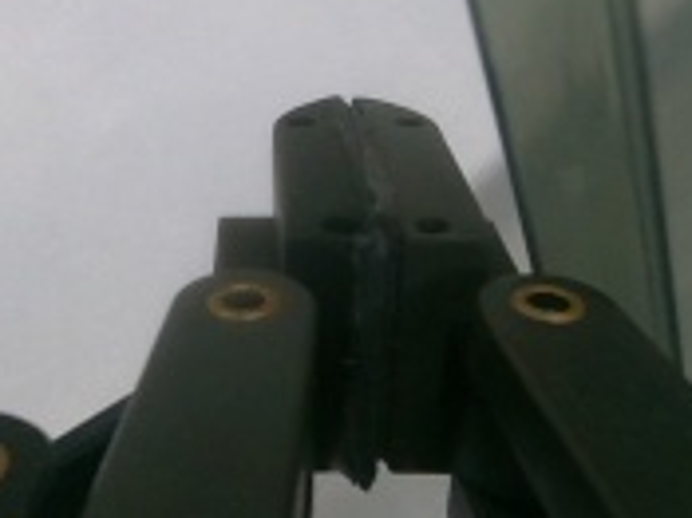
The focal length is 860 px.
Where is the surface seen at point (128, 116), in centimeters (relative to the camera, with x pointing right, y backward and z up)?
(-4.1, -16.0, 2.7)

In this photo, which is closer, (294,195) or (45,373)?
(294,195)

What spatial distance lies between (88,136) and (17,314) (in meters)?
0.037

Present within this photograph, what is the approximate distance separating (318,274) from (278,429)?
2.7cm

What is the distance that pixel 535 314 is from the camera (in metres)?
0.081

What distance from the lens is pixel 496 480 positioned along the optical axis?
0.084 metres

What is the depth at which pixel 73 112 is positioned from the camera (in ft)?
0.520

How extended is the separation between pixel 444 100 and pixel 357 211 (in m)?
0.087

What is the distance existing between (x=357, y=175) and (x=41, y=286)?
69mm

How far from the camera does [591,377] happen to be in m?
0.072

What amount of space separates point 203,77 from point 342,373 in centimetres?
9.3

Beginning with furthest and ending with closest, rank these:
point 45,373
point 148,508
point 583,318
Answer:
point 45,373
point 583,318
point 148,508

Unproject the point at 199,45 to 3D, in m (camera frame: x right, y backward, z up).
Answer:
(-0.029, -0.169, 0.043)

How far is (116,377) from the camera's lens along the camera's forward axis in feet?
0.459

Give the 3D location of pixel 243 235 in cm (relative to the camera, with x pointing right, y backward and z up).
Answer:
(-1.2, -10.0, 0.3)

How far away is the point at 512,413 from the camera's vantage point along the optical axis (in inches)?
2.90

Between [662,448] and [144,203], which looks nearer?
[662,448]

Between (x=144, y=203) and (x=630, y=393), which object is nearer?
(x=630, y=393)

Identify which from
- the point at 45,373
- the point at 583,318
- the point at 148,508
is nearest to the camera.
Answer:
the point at 148,508

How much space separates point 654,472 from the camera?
0.062 metres

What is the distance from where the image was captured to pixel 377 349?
3.60 inches

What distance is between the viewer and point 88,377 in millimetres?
139

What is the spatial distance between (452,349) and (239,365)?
0.027m
